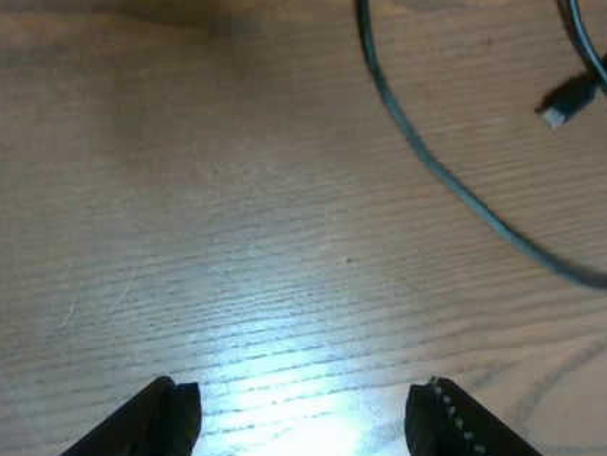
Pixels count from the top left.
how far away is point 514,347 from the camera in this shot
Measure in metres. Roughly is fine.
Somewhere near 0.25 m.
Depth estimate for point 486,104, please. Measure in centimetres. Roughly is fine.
About 23 cm.
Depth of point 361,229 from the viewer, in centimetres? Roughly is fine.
Around 22 cm.
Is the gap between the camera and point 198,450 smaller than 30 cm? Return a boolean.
true
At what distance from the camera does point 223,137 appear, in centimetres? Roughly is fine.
Point 223,137 sits about 20 cm away.
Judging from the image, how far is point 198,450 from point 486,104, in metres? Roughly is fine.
Somewhere around 0.21 m.
